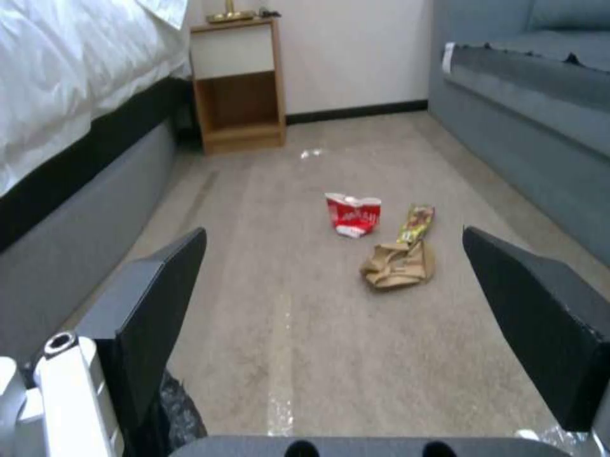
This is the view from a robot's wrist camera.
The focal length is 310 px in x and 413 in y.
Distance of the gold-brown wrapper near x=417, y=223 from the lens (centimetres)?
About 87.3 cm
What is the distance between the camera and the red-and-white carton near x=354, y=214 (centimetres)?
About 88.7 cm
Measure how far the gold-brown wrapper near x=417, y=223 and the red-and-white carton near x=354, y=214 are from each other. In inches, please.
About 7.0 in
